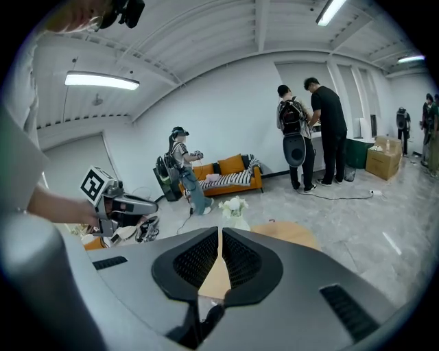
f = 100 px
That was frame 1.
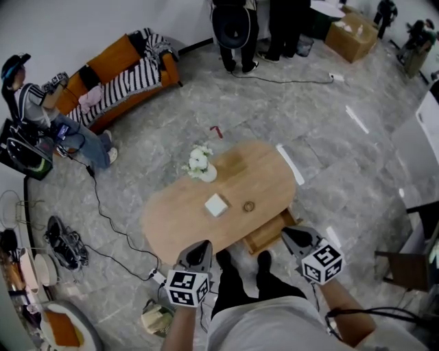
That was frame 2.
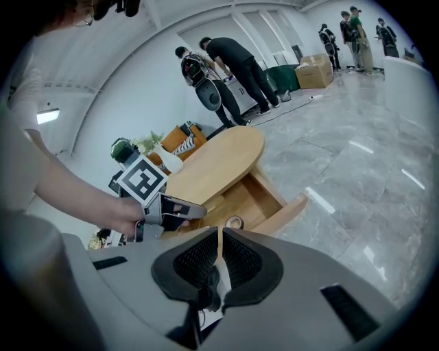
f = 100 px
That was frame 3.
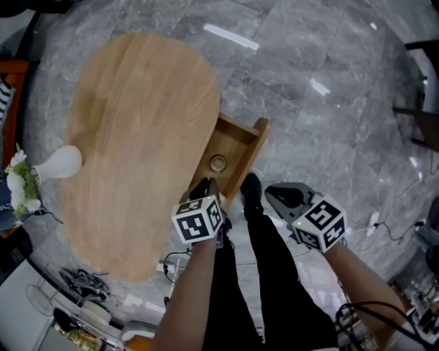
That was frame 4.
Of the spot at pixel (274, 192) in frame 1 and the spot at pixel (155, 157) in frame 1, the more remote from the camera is the spot at pixel (155, 157) in frame 1.
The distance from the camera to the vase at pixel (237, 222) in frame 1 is 60 cm.
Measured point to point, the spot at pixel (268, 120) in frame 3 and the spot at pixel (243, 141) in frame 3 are 134 cm apart.
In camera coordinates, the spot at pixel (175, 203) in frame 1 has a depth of 248 cm.
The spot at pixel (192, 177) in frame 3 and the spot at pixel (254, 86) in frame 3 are 171 cm apart.
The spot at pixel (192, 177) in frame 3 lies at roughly 45 cm from the camera.
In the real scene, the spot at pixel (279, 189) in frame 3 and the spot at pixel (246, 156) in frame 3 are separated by 47 cm, point to point.
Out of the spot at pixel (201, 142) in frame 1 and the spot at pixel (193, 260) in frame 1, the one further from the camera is the spot at pixel (201, 142) in frame 1.
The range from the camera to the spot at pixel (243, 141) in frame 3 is 40 cm.
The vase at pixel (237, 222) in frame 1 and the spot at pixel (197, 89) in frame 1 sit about 259 cm from each other.
